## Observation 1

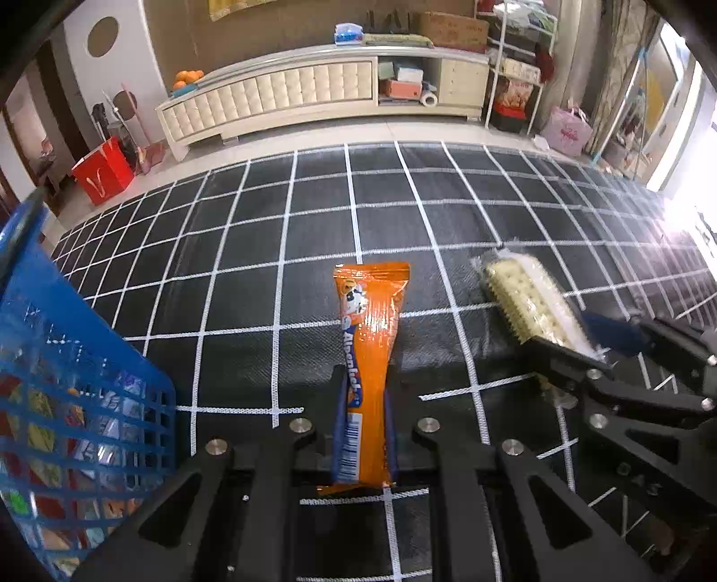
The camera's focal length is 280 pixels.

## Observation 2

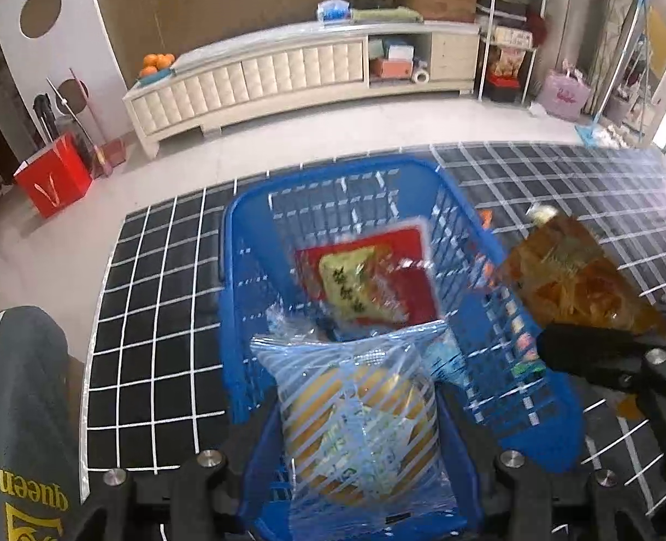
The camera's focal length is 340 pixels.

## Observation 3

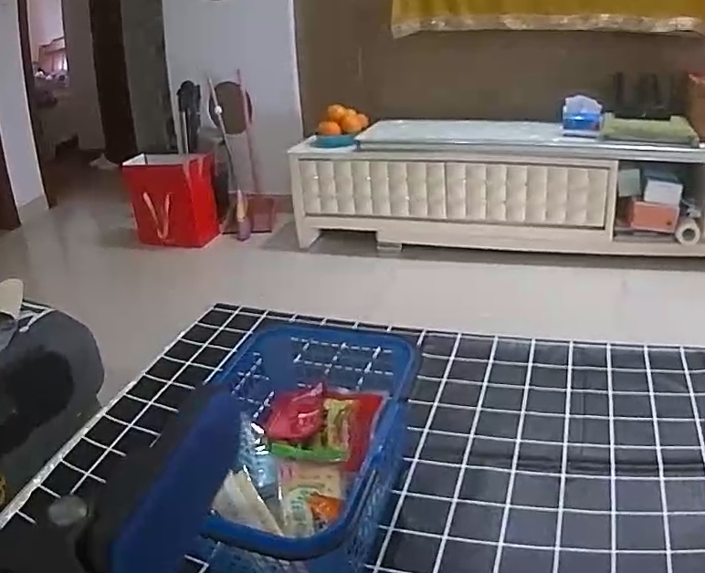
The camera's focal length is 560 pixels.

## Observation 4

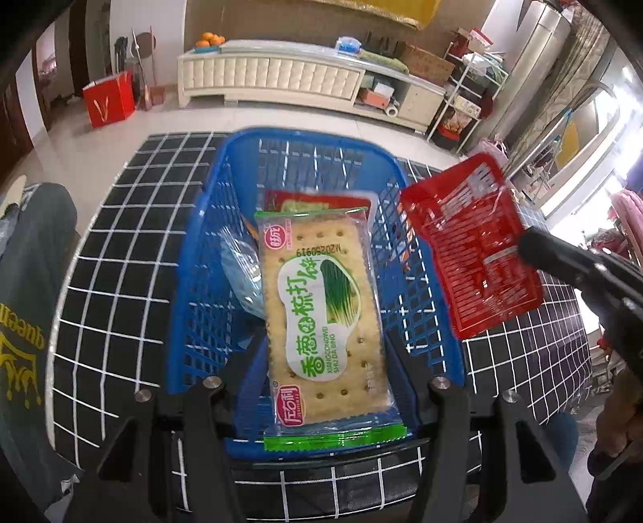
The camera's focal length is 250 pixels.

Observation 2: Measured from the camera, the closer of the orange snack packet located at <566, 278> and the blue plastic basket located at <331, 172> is the orange snack packet.
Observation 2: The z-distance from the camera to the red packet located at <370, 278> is 234 mm.
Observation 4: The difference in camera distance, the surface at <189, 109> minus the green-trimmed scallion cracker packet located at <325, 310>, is 1013 mm.
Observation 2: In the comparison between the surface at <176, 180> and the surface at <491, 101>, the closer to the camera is the surface at <176, 180>.
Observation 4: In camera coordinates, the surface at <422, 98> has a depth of 1231 mm.
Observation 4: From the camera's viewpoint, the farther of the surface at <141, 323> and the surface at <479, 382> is the surface at <479, 382>.
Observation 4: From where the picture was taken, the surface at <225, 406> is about 66 mm away.
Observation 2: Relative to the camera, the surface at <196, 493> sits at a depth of 59 mm.
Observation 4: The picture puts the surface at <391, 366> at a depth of 96 mm.
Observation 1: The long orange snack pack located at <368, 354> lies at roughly 99 mm from the camera.
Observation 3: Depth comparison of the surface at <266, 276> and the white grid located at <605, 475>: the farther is the surface at <266, 276>.
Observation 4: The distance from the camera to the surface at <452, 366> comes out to 149 mm.
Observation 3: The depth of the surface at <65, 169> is 3785 mm.
